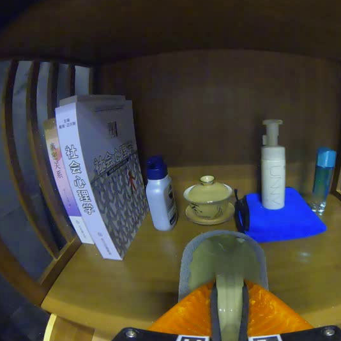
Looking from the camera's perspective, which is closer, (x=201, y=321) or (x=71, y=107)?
(x=201, y=321)

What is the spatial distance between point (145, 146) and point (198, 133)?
0.374 ft

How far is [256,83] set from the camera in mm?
351

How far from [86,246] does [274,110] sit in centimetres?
45.5

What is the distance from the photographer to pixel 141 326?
165mm

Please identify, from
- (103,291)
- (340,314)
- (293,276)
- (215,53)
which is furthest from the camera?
(215,53)

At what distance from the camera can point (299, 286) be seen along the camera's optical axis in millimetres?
173

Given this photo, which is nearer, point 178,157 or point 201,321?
point 201,321

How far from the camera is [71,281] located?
24.2 centimetres

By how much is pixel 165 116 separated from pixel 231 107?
13.0cm

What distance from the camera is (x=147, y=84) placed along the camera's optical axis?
15.45 inches

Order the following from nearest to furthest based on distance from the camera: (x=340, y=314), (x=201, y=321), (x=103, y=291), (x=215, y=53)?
(x=201, y=321) < (x=340, y=314) < (x=103, y=291) < (x=215, y=53)

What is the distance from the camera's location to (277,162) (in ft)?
1.030

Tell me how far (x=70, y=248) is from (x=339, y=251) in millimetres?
428

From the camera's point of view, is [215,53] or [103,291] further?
[215,53]

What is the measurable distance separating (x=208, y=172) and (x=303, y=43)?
0.353 metres

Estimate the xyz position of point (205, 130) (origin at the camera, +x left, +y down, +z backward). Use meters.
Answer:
(-0.066, -0.091, -0.403)

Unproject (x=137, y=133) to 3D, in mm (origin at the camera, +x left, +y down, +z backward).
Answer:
(72, -89, -431)

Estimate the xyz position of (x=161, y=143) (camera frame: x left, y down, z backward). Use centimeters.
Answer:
(2.1, -6.4, -42.9)

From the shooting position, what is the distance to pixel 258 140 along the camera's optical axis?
0.389 m

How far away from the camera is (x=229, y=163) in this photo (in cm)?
41.6

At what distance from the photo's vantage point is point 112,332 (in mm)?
157

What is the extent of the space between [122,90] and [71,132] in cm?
23.1
